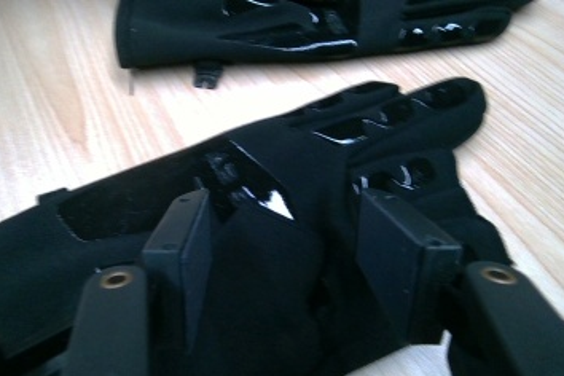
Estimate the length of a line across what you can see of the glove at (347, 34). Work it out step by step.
Real size ≈ 18.8 cm
Opposite edges: (117, 34), (499, 34)
Apparent size = 499 - 117 = 382 px
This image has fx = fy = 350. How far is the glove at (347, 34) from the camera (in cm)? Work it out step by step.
Depth = focal length · real size / apparent size = 350 · 18.8 / 382 = 17.2 cm
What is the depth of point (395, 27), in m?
0.17
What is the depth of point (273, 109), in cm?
15.8
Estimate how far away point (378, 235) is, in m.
0.09
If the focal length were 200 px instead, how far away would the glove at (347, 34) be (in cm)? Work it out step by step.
Depth = focal length · real size / apparent size = 200 · 18.8 / 382 = 9.8 cm
